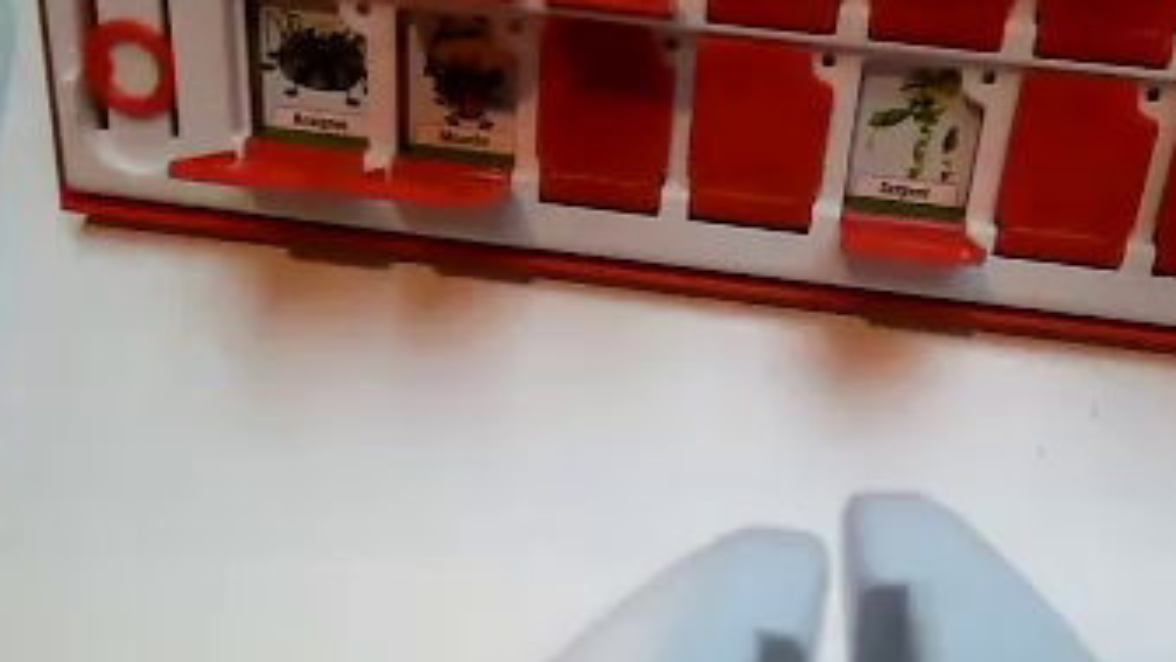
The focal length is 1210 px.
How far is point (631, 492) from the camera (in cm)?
24.6
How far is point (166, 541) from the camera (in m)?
0.24
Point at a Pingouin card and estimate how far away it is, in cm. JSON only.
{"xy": [302, 43], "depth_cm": 25.3}
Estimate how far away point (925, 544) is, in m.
0.10
